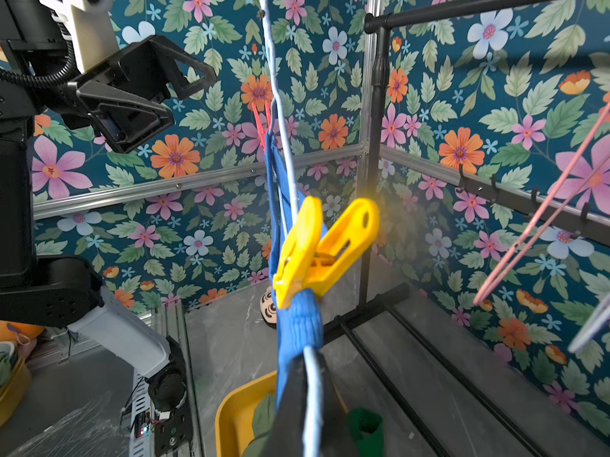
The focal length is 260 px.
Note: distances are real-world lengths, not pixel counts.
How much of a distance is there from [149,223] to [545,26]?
3.184 ft

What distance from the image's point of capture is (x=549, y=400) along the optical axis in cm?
58.7

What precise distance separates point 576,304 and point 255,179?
0.814 m

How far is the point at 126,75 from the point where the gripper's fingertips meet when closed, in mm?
336

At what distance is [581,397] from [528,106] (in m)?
0.583

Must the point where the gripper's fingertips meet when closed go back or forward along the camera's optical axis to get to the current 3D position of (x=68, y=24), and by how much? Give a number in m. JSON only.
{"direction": "forward", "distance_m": 0.148}

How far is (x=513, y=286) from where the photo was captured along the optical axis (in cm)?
62.1

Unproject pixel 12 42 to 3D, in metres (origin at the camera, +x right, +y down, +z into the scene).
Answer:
(-0.311, -0.184, 0.264)

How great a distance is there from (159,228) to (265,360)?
0.467m

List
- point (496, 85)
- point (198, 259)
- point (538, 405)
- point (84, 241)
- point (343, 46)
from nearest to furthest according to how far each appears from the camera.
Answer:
point (496, 85)
point (538, 405)
point (84, 241)
point (343, 46)
point (198, 259)

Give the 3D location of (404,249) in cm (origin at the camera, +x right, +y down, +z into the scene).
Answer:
(34.7, 6.6, 90.2)

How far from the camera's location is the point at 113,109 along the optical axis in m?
0.251

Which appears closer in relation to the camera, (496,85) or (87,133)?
(496,85)

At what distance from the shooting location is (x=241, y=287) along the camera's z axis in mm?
979

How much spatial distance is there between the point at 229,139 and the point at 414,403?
0.774 m

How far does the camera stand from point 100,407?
60.3cm

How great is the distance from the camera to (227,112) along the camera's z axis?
2.269 ft

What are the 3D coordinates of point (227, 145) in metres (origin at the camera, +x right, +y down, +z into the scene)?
(-0.221, -0.225, 0.729)

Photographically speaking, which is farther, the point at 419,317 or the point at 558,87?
the point at 419,317

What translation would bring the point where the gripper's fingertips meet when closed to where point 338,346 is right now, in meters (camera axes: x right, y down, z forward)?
(0.094, 0.254, 0.616)

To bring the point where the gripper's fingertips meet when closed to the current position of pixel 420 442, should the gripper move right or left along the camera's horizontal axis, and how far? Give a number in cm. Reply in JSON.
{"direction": "right", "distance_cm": 23.2}

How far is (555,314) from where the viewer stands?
0.558 meters

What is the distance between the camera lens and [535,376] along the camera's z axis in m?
0.631

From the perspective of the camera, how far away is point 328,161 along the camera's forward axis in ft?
2.978

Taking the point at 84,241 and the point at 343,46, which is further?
the point at 343,46

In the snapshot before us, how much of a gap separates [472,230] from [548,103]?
295 mm

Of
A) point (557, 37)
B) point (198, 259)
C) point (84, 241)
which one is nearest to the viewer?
point (557, 37)
